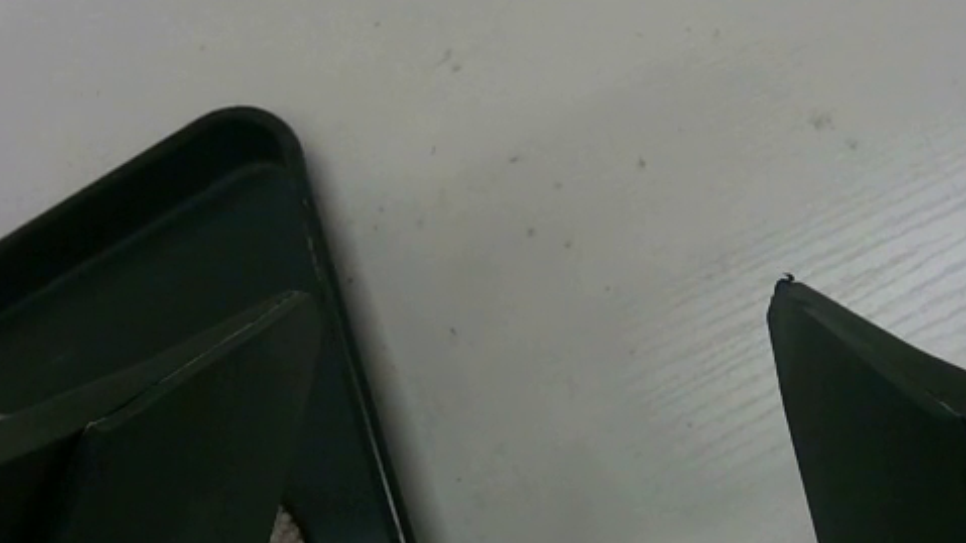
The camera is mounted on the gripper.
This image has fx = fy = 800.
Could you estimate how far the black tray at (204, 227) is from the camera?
32.7cm
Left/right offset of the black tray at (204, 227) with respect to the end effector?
14.4cm to the left
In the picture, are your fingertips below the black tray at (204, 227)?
yes
